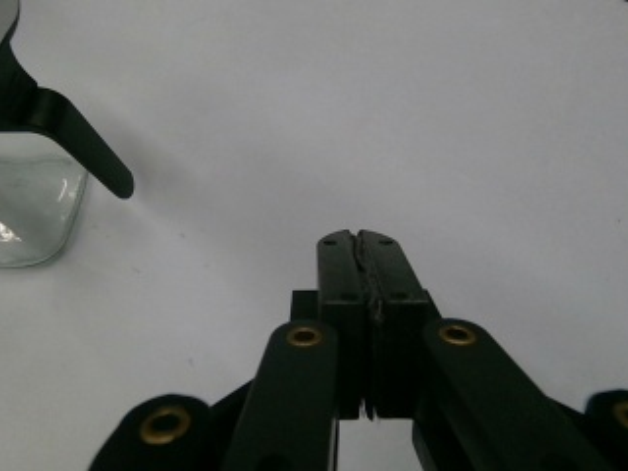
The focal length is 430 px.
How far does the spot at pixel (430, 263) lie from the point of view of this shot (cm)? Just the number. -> 20.3
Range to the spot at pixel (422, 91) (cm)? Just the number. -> 25.6
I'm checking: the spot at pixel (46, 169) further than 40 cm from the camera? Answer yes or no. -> No
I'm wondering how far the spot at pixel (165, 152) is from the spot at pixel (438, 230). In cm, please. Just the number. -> 15.3
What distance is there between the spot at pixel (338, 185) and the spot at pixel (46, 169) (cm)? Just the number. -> 16.1
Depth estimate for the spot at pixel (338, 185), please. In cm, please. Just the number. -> 22.5
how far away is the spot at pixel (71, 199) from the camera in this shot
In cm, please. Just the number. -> 22.5
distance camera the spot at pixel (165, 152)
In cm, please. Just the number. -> 23.8
